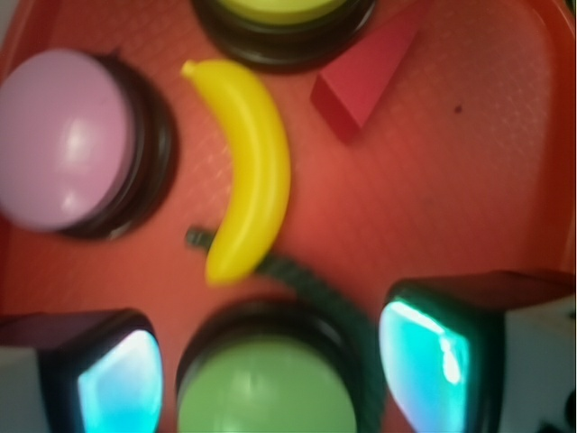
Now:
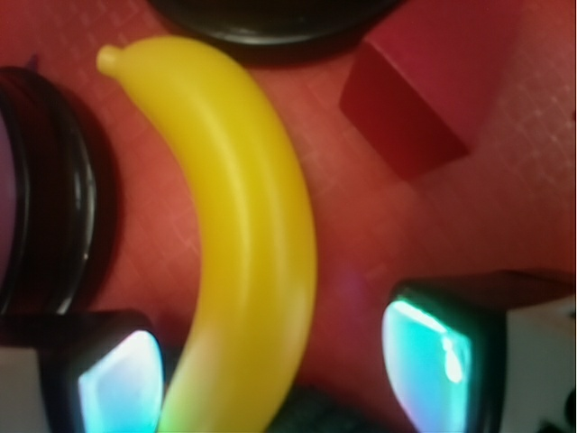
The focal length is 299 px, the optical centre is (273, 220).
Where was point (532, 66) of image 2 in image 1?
[425, 81]
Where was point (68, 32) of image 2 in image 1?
[143, 35]
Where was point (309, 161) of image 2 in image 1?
[291, 130]
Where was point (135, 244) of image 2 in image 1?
[188, 171]
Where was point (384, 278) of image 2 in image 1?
[327, 196]
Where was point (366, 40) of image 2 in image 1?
[320, 73]
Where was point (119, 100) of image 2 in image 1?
[180, 85]
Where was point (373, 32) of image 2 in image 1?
[323, 69]
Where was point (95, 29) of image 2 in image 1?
[162, 36]
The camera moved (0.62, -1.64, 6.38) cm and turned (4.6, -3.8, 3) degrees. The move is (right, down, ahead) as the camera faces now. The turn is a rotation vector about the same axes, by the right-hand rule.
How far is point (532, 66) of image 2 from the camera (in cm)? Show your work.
In image 1: (425, 81)
Lens distortion: too large to triangulate
Depth by eye: about 7.4 cm
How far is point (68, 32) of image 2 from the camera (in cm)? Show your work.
In image 1: (143, 35)
Lens distortion: too large to triangulate
Depth by eye: about 8.6 cm
